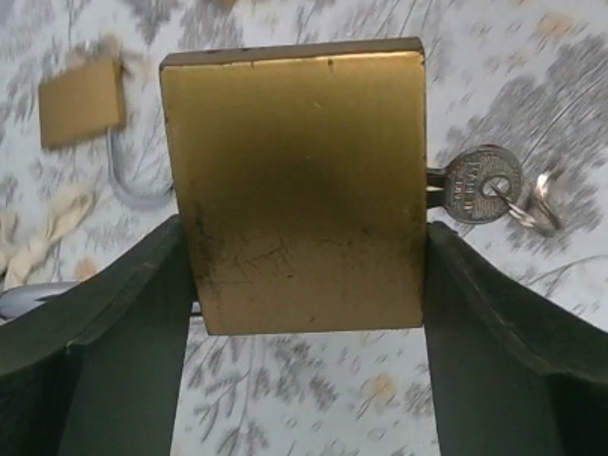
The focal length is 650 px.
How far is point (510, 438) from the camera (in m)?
0.079
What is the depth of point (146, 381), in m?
0.102
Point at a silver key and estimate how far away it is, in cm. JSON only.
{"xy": [483, 187], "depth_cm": 14.0}
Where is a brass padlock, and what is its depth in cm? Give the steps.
Position in the image: (295, 179)
Edges: (177, 193), (422, 182)
Span in pixels = sqrt((422 - 177)^2 + (193 - 182)^2) = 245 px
Actual span ≈ 4.9 cm
Distance = focal length * actual span / span in pixels = 650 * 4.9 / 245 = 13.0 cm
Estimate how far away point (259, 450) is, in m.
0.362
